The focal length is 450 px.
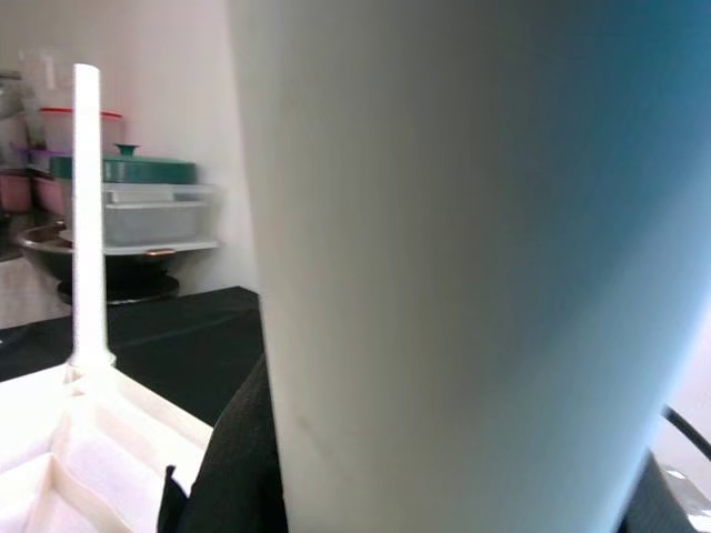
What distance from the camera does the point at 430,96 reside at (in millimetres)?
47

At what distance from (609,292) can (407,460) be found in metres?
0.03

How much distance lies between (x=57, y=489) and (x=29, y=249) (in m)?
0.59

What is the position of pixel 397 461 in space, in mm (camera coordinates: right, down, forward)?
(5, 26, 60)

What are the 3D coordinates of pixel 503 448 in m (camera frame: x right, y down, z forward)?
(0.018, 0.023, 0.058)

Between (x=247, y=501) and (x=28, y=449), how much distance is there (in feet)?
1.50

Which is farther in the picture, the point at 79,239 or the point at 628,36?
the point at 79,239

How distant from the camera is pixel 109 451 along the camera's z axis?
0.41 m

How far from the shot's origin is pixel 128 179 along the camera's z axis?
860mm

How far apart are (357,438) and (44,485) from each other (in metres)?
0.43

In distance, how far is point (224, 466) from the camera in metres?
0.07

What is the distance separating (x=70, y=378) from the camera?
477 millimetres

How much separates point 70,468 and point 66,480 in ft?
0.05

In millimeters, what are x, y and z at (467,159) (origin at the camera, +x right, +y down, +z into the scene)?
(11, -11, 48)

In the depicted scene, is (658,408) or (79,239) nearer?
(658,408)

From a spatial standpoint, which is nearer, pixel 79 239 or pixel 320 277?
pixel 320 277

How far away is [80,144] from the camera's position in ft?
1.58

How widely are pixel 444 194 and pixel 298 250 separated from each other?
0.80 inches

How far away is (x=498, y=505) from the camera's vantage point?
0.06m

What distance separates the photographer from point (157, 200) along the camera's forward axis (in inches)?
35.59

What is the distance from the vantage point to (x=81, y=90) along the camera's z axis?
493 mm
